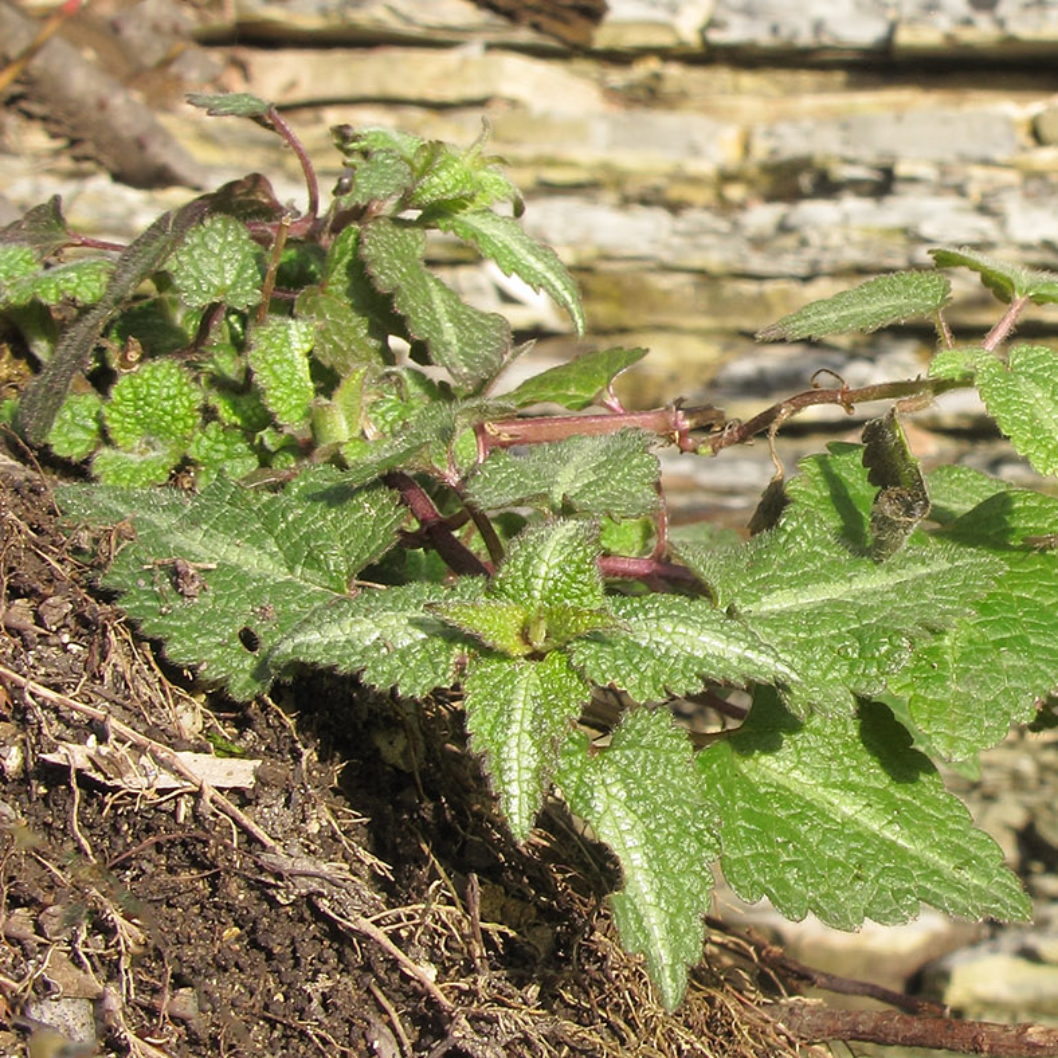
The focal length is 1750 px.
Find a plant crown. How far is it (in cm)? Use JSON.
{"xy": [582, 536], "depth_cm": 27.8}
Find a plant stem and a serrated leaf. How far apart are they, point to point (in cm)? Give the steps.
Plant stem: at (827, 398), depth ≈ 30.3 cm
Serrated leaf: at (235, 563), depth ≈ 29.2 cm
Gap in the image plane ≈ 10.4 cm
Depth gap = 30.3 - 29.2 = 1.1 cm
Straight-line distance = √(gap in the image plane² + depth gap²) = √(10.4² + 1.1²) = 10.5 cm
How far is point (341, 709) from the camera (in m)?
0.303
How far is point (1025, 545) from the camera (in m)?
0.312
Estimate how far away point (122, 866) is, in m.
0.270
